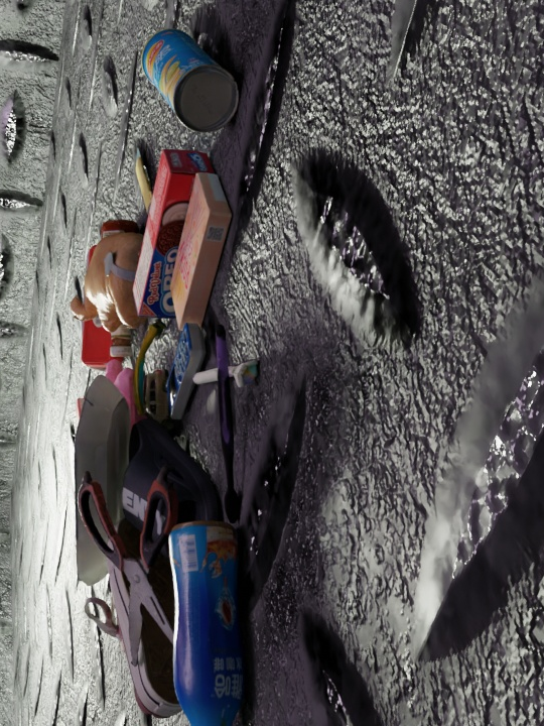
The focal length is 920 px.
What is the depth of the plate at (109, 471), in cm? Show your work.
Edges: (105, 377), (88, 585)
Actual size parallel to the image plane ≈ 25.5 cm
Apparent size = sqrt((105 - 88)^2 + (585 - 377)^2) = 209 px
Depth = focal length * actual size / apparent size = 920 * 25.5 / 209 = 112.2 cm
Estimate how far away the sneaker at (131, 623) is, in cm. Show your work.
Edges: (110, 522), (153, 716)
Actual size parallel to the image plane ≈ 22.6 cm
Apparent size = sqrt((153 - 110)^2 + (716 - 522)^2) = 199 px
Depth = focal length * actual size / apparent size = 920 * 22.6 / 199 = 104.5 cm
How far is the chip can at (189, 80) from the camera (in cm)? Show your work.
Edges: (148, 40), (229, 121)
Actual size parallel to the image plane ≈ 12.8 cm
Apparent size = sqrt((229 - 148)^2 + (121 - 40)^2) = 115 px
Depth = focal length * actual size / apparent size = 920 * 12.8 / 115 = 102.4 cm
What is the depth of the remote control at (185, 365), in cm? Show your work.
Edges: (198, 324), (171, 418)
Actual size parallel to the image plane ≈ 11.1 cm
Apparent size = sqrt((198 - 171)^2 + (418 - 324)^2) = 98 px
Depth = focal length * actual size / apparent size = 920 * 11.1 / 98 = 104.2 cm
